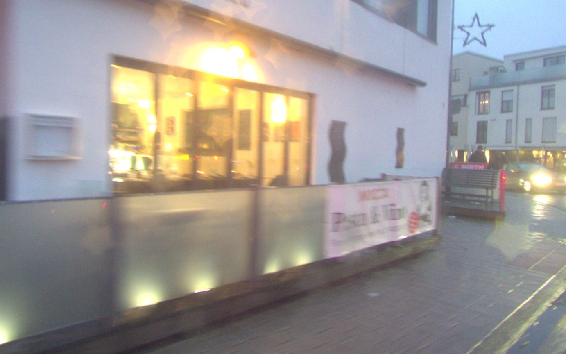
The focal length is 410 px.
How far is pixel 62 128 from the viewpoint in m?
4.47

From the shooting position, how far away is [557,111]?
4325cm

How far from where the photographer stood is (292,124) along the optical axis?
920 cm

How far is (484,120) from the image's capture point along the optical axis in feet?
161

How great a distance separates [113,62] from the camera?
4879 millimetres

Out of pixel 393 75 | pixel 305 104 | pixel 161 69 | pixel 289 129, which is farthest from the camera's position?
pixel 393 75

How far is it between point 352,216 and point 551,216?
322 inches

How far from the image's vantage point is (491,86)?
48170 mm

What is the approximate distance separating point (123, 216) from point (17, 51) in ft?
7.11

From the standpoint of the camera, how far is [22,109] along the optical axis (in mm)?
4122

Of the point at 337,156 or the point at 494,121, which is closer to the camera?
the point at 337,156

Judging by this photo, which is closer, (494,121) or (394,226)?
(394,226)

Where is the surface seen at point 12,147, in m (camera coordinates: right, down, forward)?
(-2.91, -0.30, 4.06)

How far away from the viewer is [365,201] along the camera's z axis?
5.13 m

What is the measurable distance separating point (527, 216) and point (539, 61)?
4266 centimetres

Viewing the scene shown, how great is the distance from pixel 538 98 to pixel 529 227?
41.4m

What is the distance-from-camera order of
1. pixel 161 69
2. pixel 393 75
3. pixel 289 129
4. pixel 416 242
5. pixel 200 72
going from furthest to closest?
pixel 416 242 > pixel 393 75 > pixel 289 129 > pixel 200 72 > pixel 161 69

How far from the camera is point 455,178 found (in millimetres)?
13084

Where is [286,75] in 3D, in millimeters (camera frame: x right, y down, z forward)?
(55, -1766, 7379)

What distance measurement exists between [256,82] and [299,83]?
3.51ft

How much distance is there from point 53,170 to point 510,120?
50.4 meters

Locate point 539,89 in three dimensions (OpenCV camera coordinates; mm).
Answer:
(25728, -8522, 44412)

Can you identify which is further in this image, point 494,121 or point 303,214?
point 494,121
